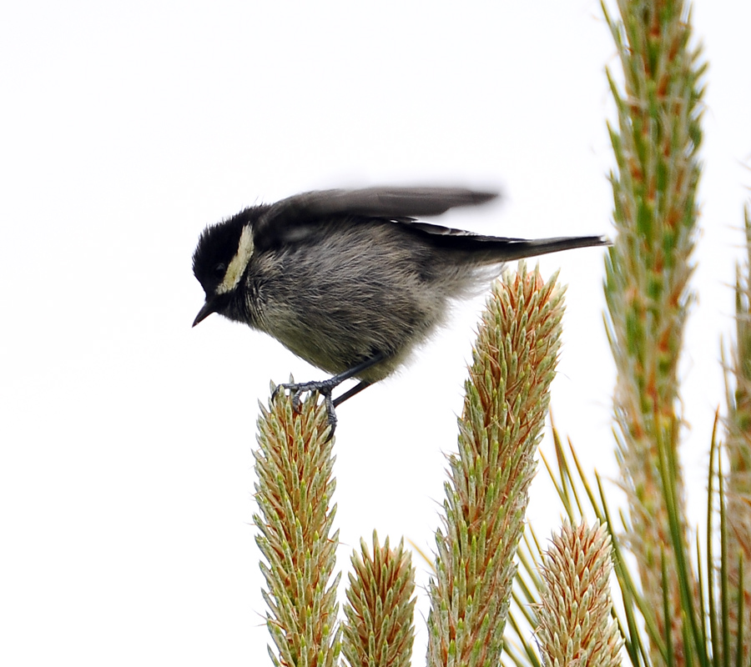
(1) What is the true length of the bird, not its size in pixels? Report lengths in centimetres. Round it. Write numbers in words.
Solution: Ten centimetres
